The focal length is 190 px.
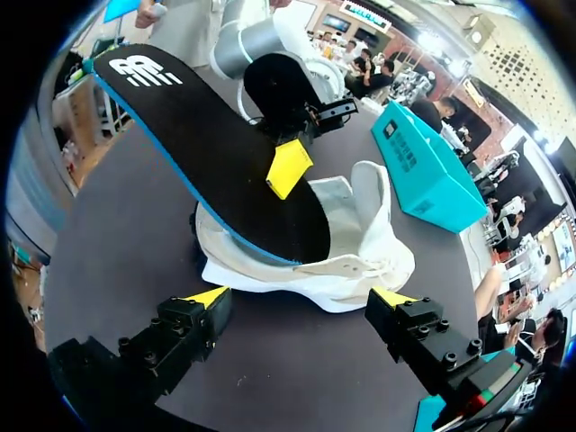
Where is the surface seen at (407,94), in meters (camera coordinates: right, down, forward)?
(2.505, -2.985, 3.210)

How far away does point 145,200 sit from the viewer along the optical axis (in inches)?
7.91

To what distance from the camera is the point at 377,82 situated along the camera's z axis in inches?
82.26

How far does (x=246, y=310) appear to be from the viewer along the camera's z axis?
189mm

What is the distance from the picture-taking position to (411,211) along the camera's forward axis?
38.0cm

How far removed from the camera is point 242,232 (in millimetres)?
97

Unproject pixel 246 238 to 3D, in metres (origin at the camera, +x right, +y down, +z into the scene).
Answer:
(-0.029, 0.009, 0.097)

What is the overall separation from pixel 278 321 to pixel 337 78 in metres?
0.351

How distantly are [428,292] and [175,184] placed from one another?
0.485 metres

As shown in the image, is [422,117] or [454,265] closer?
[454,265]

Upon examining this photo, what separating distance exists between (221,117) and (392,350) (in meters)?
0.159

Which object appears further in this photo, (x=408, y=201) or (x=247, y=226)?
(x=408, y=201)

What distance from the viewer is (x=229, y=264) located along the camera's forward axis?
0.469 ft

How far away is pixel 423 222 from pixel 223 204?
468 mm

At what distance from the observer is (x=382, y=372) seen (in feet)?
0.627

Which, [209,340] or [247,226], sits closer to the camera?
[209,340]

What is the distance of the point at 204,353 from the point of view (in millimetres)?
63

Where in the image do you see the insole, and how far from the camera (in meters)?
(208, 143), 0.085 meters
